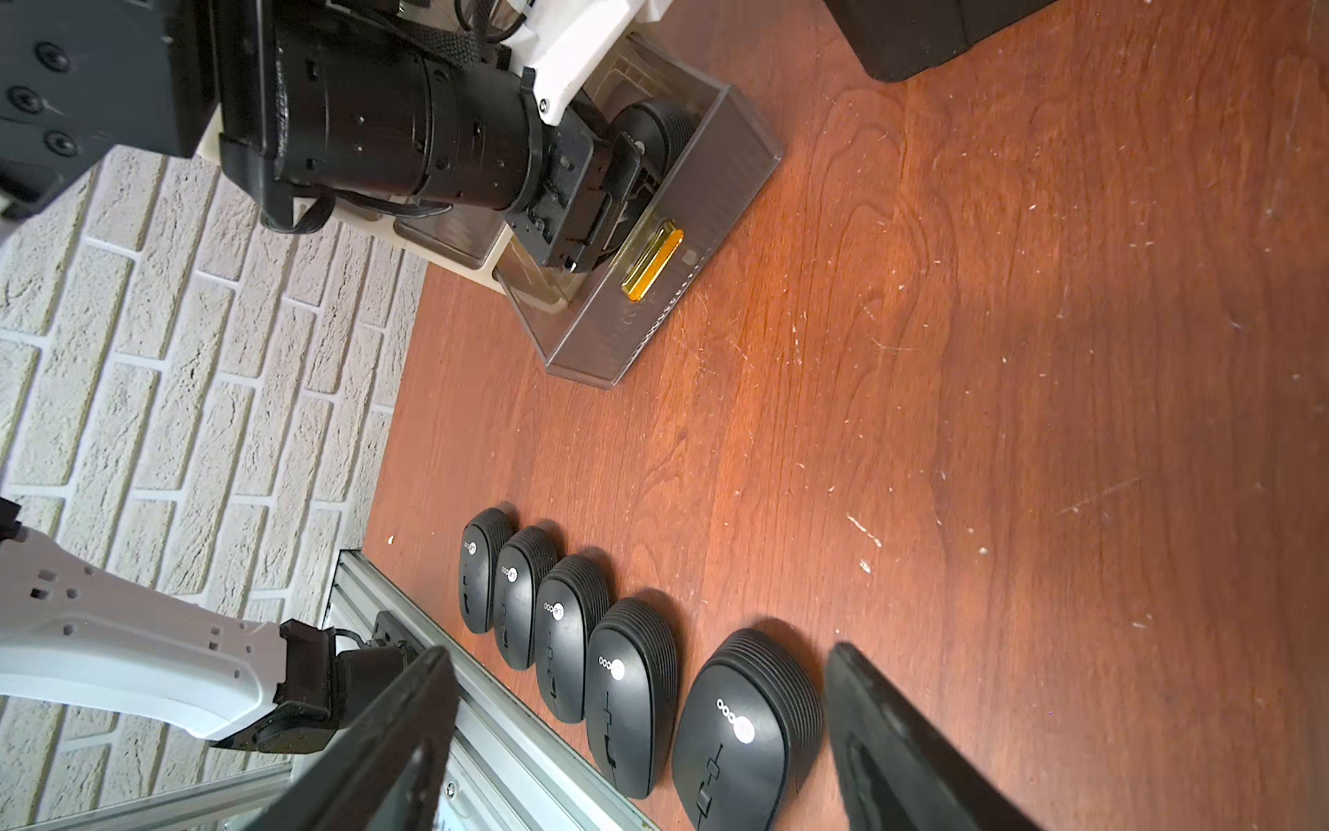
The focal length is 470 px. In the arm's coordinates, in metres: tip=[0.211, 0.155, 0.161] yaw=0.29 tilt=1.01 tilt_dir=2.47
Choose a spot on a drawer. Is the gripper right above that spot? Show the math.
Drawer: at (642, 334)
Spot straight below the gripper: (883, 620)
Error right in the image: about -0.132 m
Error up in the image: about 0.166 m
Image right, in the arm's axes = (cos(yaw), sin(yaw)) = (cos(0.29), sin(0.29)) = (0.958, 0.286)
Image up, in the arm's axes = (-sin(yaw), cos(yaw)) = (-0.286, 0.958)
Move = error right * image right + error up * image up = -0.132 * (0.958, 0.286) + 0.166 * (-0.286, 0.958) = (-0.174, 0.121) m
New position = tip + move = (0.211, 0.155) + (-0.174, 0.121) = (0.037, 0.276) m
Length of the move = sqrt((-0.174)^2 + 0.121^2) = 0.212 m
Lined up (within 0.02 m)? 0.212 >= 0.02, so no
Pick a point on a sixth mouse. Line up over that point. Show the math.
Sixth mouse: at (657, 122)
Spot straight below the gripper: (883, 620)
Error right in the image: about -0.062 m
Error up in the image: about 0.239 m
Image right, in the arm's axes = (cos(yaw), sin(yaw)) = (cos(0.29), sin(0.29)) = (0.958, 0.286)
Image up, in the arm's axes = (-sin(yaw), cos(yaw)) = (-0.286, 0.958)
Move = error right * image right + error up * image up = -0.062 * (0.958, 0.286) + 0.239 * (-0.286, 0.958) = (-0.128, 0.211) m
New position = tip + move = (0.211, 0.155) + (-0.128, 0.211) = (0.083, 0.366) m
Length of the move = sqrt((-0.128)^2 + 0.211^2) = 0.247 m
Lined up before the move (within 0.02 m)? 0.247 >= 0.02, so no
